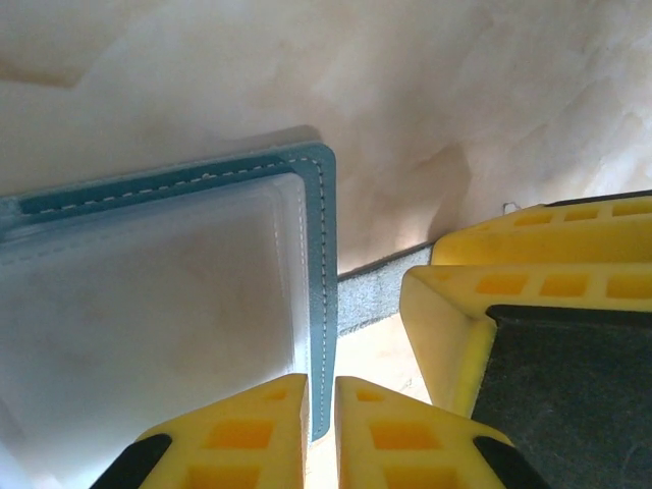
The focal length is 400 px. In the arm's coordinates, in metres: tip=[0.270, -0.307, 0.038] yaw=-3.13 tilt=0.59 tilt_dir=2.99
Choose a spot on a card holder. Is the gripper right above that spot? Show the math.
Card holder: at (205, 178)
Going straight down, the gripper lands at: (283, 345)
Gap right in the picture ≈ -0.012 m
Gap up in the picture ≈ 0.049 m
Picture right, in the arm's axes = (cos(yaw), sin(yaw)) = (cos(-3.13), sin(-3.13)) = (-1.000, -0.012)
Picture up, in the arm's axes = (-sin(yaw), cos(yaw)) = (0.012, -1.000)
Move = gap right × picture right + gap up × picture up = -0.012 × (-1.000, -0.012) + 0.049 × (0.012, -1.000) = (0.013, -0.049) m
Target = tip + move = (0.270, -0.307) + (0.013, -0.049) = (0.283, -0.356) m
Distance to move = √(0.013² + (-0.049)²) = 0.051 m
Lined up (within 0.02 m)? 0.051 ≥ 0.02, so no
